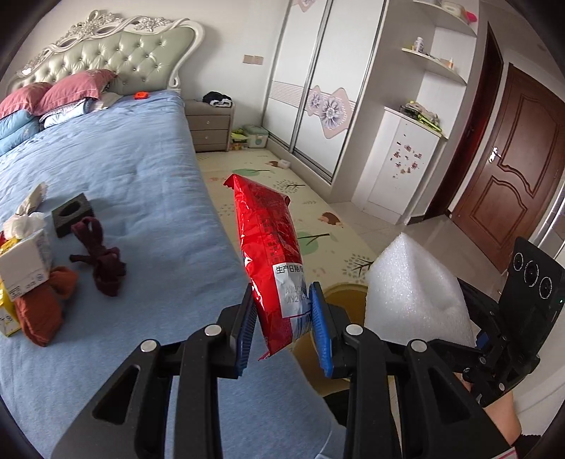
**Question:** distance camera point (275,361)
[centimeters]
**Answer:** 15.3 centimeters

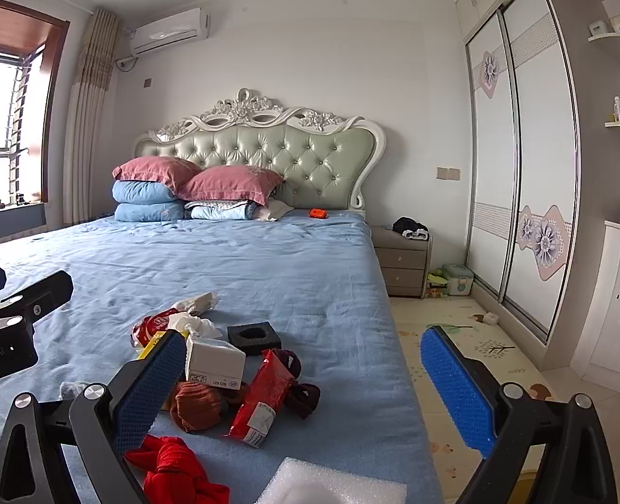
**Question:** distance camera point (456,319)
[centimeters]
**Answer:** 158.3 centimeters

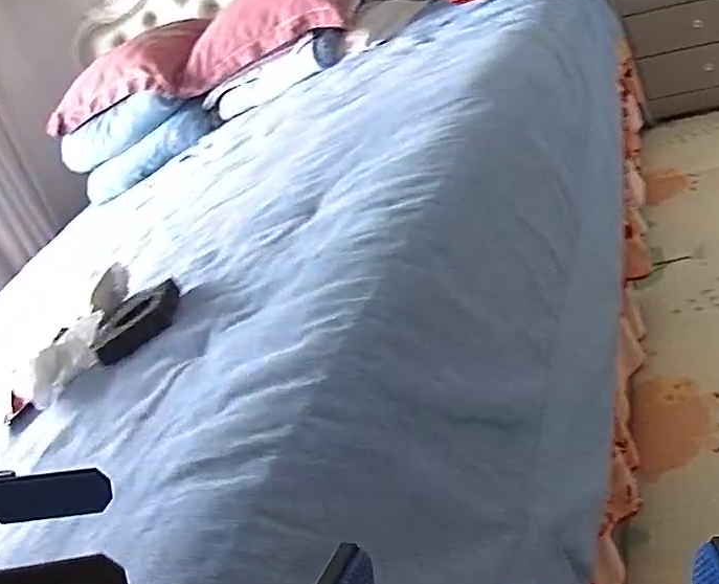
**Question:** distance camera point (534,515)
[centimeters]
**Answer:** 38.0 centimeters

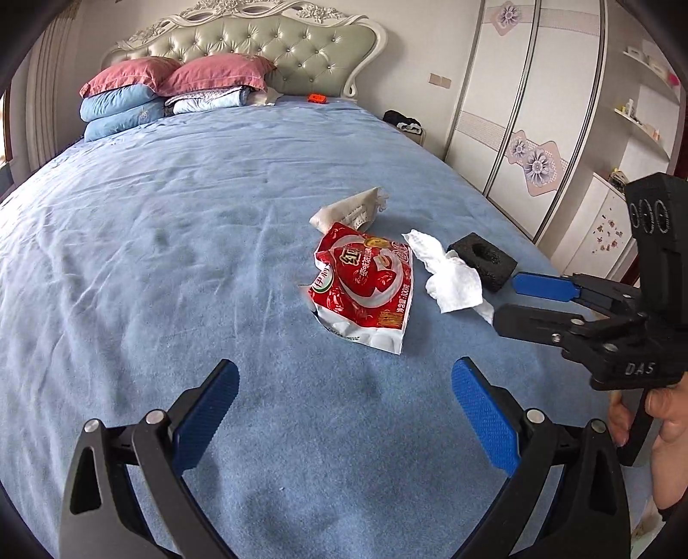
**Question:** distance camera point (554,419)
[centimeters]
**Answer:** 13.5 centimeters

